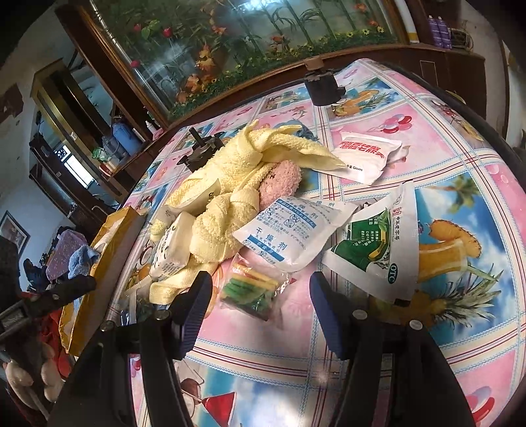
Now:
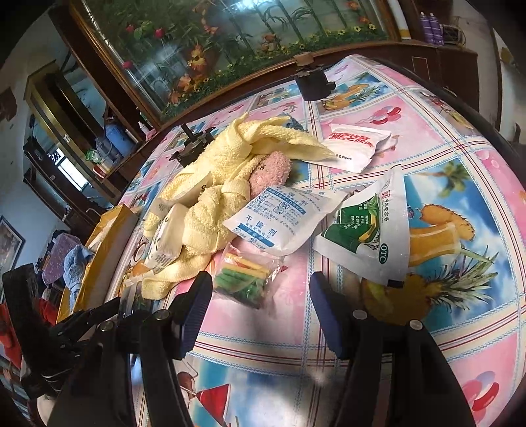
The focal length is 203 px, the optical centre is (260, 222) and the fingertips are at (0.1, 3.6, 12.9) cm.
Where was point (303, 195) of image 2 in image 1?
[313, 207]
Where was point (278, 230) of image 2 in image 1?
[288, 244]
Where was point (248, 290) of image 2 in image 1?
[257, 303]
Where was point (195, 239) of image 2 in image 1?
[202, 248]
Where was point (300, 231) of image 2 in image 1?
[311, 245]
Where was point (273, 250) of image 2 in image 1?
[283, 265]
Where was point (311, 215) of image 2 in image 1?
[321, 229]
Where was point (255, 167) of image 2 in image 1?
[265, 176]
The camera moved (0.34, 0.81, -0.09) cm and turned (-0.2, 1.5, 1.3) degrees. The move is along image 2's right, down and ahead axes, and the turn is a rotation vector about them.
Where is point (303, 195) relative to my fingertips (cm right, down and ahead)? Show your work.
Same point in image 1: (313, 207)
Lens distortion: small
Without the rotation = (313, 207) rotated by (0.2, -1.5, -1.3) degrees = (307, 205)
Shift in y = 205 - 195 = 10 px
Pixels from centre = 205 - 222 = -17 px
Depth = (focal length × move down - pixels from centre × move ahead) / shift = (203 × 0.81 - (-17) × (-0.09)) / 10 = (164.43 - 1.53) / 10 = 162.9 / 10 = 16.3 cm
Right of the camera = (x - centre x) × depth / focal length = (303 - 260) × 16.3 / 203 = 3.5 cm
Down from the camera = (y - centre y) × depth / focal length = (195 - 222) × 16.3 / 203 = -2.2 cm
Offset = (right, down, depth) - fingertips = (3.5, -2.2, 16.3) - (0.1, 3.6, 12.9) = (3.4, -5.8, 3.4) cm
If I closed now, would that point be between the fingertips? no
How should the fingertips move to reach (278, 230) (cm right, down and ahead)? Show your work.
Same point in image 1: (288, 244)
Lens distortion: small
Without the rotation = (288, 244) rotated by (0.2, -1.5, -1.3) degrees = (283, 243)
Shift in y = 243 - 230 = 13 px
Pixels from centre = 243 - 222 = 21 px
Depth = (focal length × move down - pixels from centre × move ahead) / shift = (203 × 0.81 - 21 × (-0.09)) / 13 = (164.43 - (-1.89)) / 13 = 166.32 / 13 = 12.8 cm
Right of the camera = (x - centre x) × depth / focal length = (278 - 260) × 12.8 / 203 = 1.1 cm
Down from the camera = (y - centre y) × depth / focal length = (230 - 222) × 12.8 / 203 = 0.5 cm
Offset = (right, down, depth) - fingertips = (1.1, 0.5, 12.8) - (0.1, 3.6, 12.9) = (1.0, -3.1, -0.1) cm
If I closed now, would that point be between the fingertips? no
